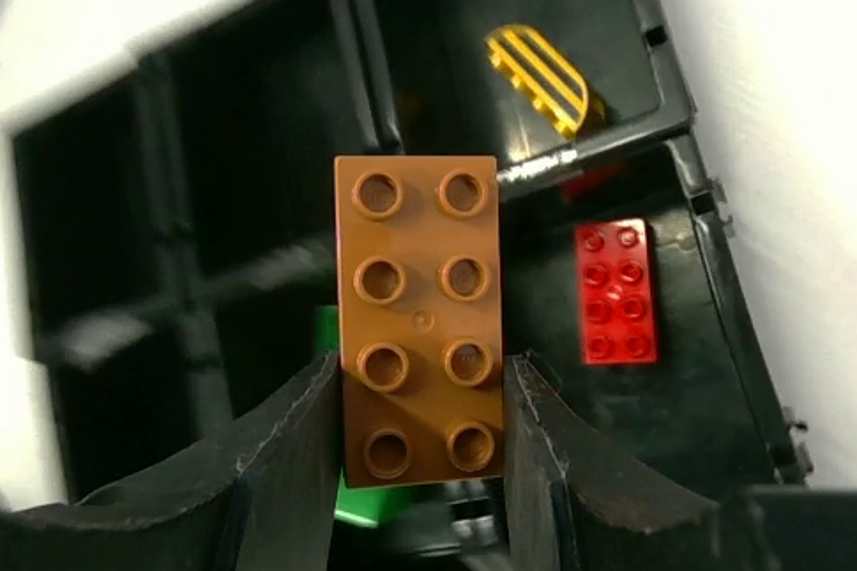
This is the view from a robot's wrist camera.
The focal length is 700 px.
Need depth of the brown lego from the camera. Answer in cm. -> Approx. 13.3 cm
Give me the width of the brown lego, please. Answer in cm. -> Approx. 3.0 cm
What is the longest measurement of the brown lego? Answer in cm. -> Approx. 6.2 cm
